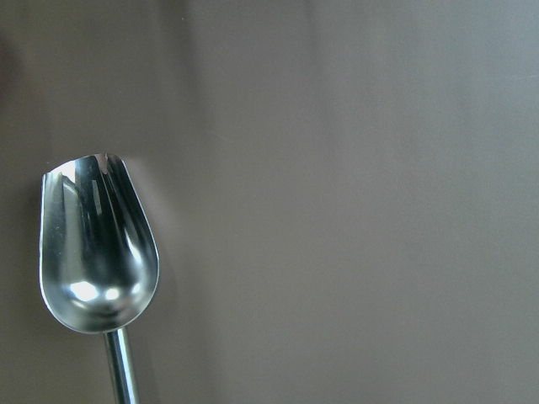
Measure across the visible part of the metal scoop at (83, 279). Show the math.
Physical size ≈ 9.6 cm
Edge pixels: (39, 279), (158, 279)
Apparent size = 158 - 39 = 119 px
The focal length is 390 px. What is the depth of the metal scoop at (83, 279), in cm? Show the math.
Depth = focal length · physical size / apparent size = 390 · 9.6 / 119 = 31.5 cm
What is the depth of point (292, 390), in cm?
36.3
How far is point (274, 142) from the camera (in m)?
0.346
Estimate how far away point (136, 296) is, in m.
0.321
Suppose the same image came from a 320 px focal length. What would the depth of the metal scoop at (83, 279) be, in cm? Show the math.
Depth = focal length · physical size / apparent size = 320 · 9.6 / 119 = 25.8 cm
